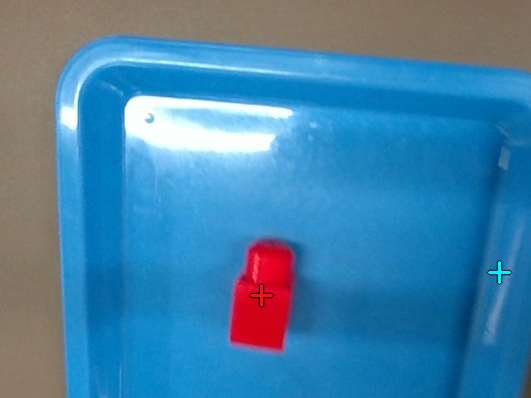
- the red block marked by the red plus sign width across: 31 millimetres
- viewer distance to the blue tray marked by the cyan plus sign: 268 millimetres
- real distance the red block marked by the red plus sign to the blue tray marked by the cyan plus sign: 134 millimetres
